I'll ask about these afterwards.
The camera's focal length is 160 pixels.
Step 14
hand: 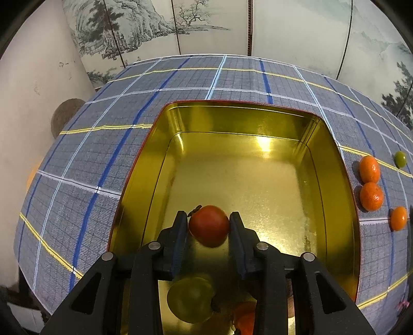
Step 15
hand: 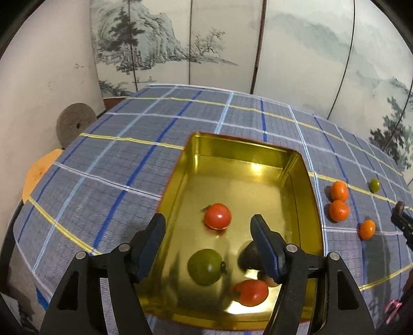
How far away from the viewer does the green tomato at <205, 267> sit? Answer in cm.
about 12.9 centimeters

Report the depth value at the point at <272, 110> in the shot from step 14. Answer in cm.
about 14.8 centimeters

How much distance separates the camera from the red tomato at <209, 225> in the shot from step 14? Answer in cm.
about 10.8 centimeters

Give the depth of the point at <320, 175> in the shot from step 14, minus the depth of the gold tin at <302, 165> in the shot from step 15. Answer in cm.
-6.4 centimeters

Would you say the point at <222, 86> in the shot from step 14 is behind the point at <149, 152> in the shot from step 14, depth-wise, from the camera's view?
yep

